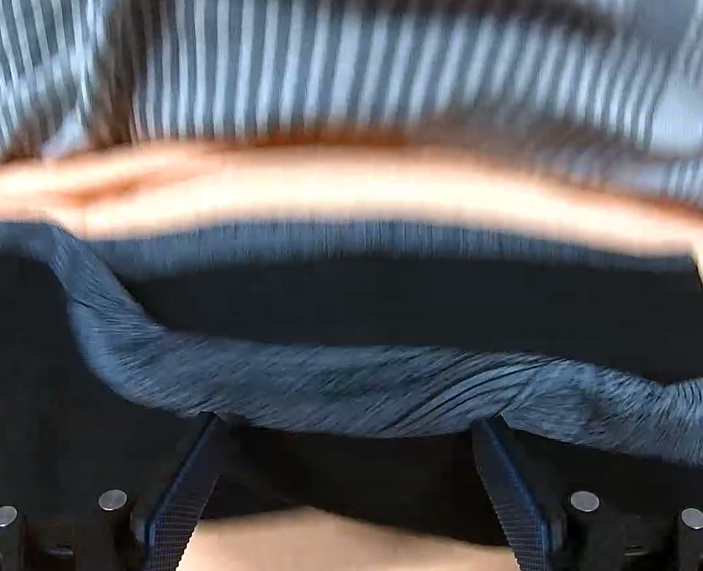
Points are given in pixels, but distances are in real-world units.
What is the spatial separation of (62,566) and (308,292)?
0.153m

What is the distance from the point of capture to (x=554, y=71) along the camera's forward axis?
0.531 ft

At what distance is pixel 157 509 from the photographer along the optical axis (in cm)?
6.9

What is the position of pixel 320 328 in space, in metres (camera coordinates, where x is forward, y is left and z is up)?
(0.182, 0.014, -0.019)

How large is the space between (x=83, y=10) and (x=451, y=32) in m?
0.177

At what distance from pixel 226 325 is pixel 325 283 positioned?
5.1 cm

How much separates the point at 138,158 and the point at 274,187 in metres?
0.084

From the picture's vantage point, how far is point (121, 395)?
0.166m

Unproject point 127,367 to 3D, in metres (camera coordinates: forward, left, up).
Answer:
(0.170, 0.106, -0.038)

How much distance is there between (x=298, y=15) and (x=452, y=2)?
0.218ft

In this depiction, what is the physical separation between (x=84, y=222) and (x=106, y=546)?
0.612 ft

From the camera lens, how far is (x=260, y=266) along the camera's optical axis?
0.640 feet

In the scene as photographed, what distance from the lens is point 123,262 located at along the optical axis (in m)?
0.192

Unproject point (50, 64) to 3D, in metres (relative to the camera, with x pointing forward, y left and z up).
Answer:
(0.152, 0.163, 0.124)

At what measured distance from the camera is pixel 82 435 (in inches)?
6.13

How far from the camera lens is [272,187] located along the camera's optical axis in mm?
194

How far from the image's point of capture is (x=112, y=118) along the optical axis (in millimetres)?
181

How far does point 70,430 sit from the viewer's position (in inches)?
6.17
